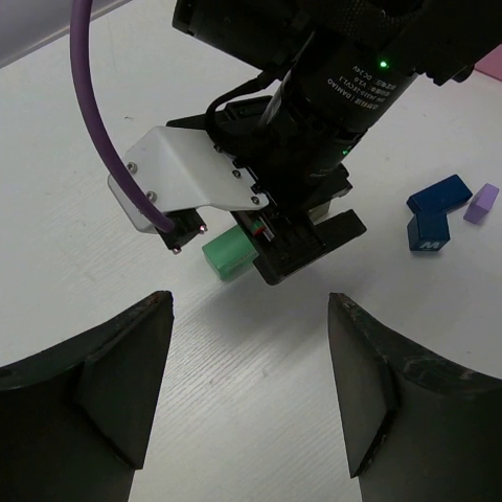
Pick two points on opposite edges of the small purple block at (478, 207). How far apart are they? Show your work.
Real span ~ 4.1 cm
Opposite edges: (470, 221), (493, 185)
Apparent span = sqrt((493 - 470)**2 + (221 - 185)**2) = 43 px
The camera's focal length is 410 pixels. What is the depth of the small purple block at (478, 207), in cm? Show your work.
Distance = focal length * real span / apparent span = 410 * 4.1 / 43 = 39.1 cm
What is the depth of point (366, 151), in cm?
45.6
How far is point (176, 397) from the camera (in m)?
0.363
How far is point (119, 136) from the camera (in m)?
0.467
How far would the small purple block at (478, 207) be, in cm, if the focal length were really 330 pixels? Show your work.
Distance = focal length * real span / apparent span = 330 * 4.1 / 43 = 31.5 cm
